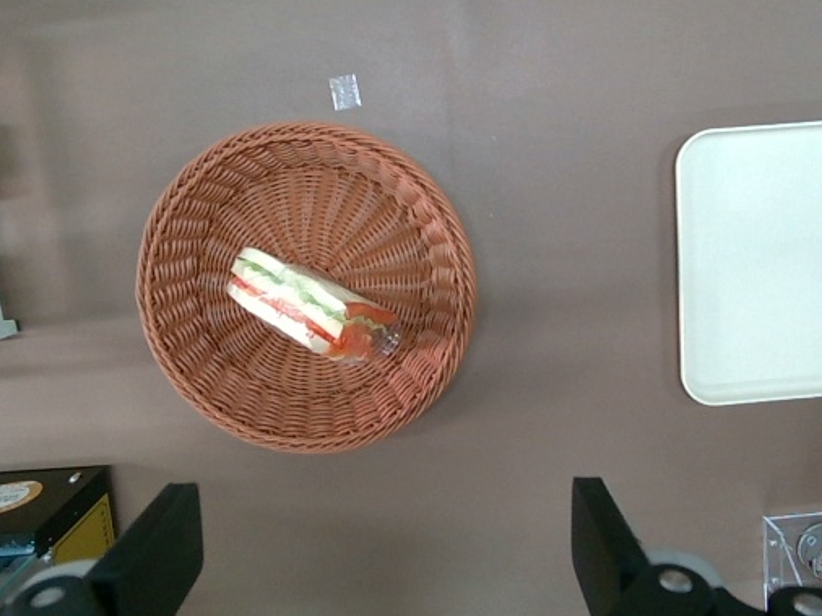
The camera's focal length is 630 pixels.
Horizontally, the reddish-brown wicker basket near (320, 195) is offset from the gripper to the left.
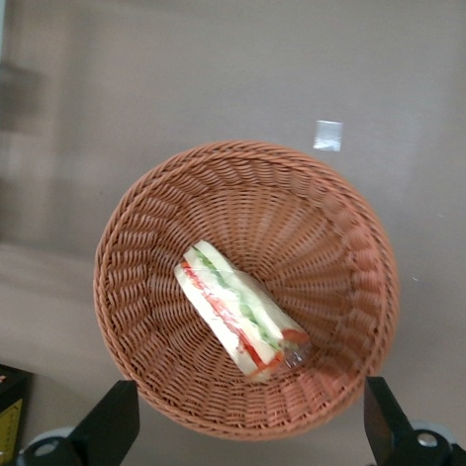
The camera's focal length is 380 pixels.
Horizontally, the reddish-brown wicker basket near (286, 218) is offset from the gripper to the right.
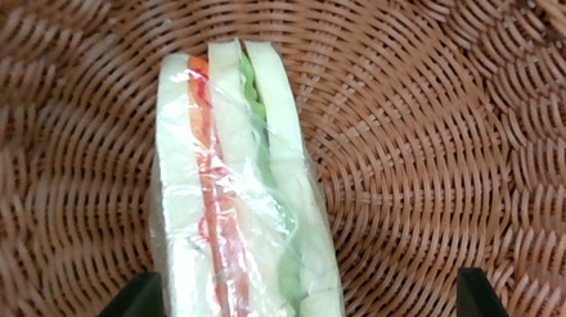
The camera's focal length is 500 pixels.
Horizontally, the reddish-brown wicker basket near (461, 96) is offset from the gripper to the right.
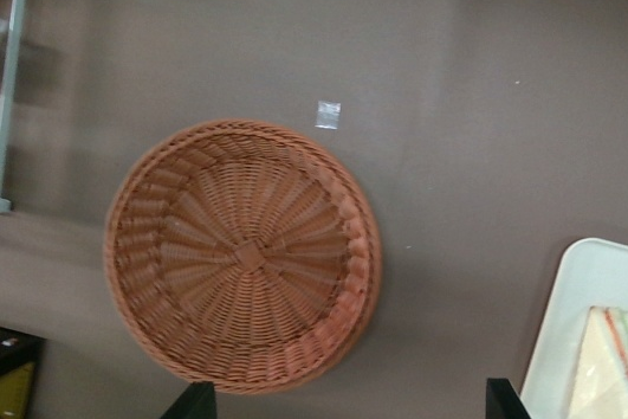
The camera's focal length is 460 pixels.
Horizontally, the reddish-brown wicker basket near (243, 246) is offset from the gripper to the left.
